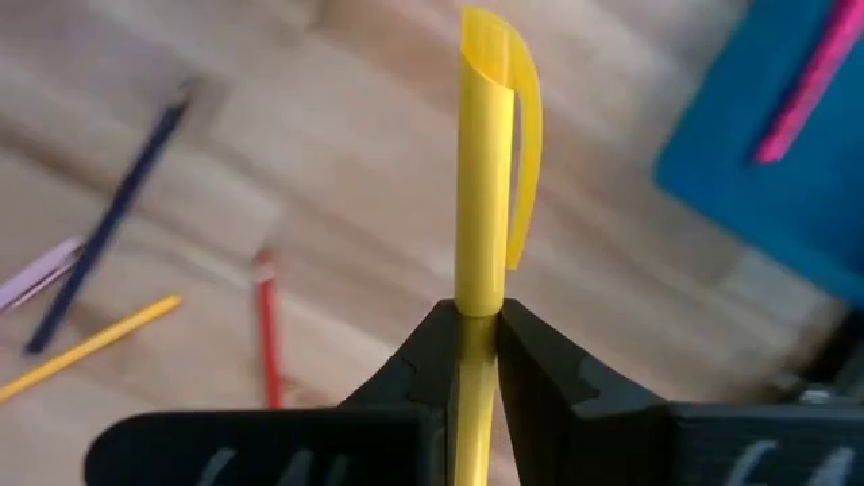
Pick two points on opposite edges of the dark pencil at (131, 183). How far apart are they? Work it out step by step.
Actual span ≈ 16.9 cm
Edges: (33, 352), (189, 85)
Span in the image = √((189 − 33)² + (352 − 85)²) = 309 px
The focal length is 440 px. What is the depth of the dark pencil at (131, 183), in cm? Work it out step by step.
Distance from the camera = focal length × actual span / span in the image = 440 × 16.9 / 309 = 24.1 cm
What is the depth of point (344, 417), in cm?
3.5
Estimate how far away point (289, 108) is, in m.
0.230
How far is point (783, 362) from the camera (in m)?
0.294
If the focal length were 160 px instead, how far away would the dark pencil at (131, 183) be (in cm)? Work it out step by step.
Distance from the camera = focal length × actual span / span in the image = 160 × 16.9 / 309 = 8.8 cm
